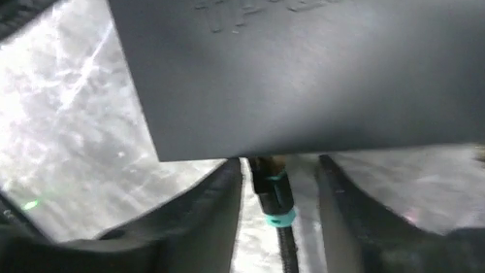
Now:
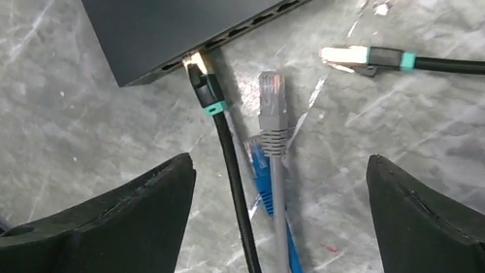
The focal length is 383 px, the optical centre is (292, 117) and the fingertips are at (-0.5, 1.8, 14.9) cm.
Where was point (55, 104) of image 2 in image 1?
[115, 163]
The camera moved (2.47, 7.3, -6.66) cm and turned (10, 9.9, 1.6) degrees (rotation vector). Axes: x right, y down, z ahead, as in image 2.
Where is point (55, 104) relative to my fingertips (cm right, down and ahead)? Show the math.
Match in image 1: (115, 163)
Lens distortion: small
With the camera's turn undone = (115, 163) rotated by (-10, -9.9, -1.6) degrees = (19, 249)
Parallax in y = 249 − 104 = 145 px
Pixels from centre = 249 − 117 = 132 px
Depth = (focal length × move down − pixels from centre × move ahead) ÷ parallax = (383 × 7.3 − 132 × (-6.66)) ÷ 145 = (2795.9 − (-879.12)) ÷ 145 = 3675.02 ÷ 145 = 25.3 cm
Right of the camera ≈ -15.8 cm
Down from the camera ≈ -0.9 cm
From the fingertips = (right, down, depth) − fingertips = (-15.8, -0.9, 25.3) − (-0.5, 1.8, 14.9) = (-15.3, -2.7, 10.4) cm
Between the fingers? no
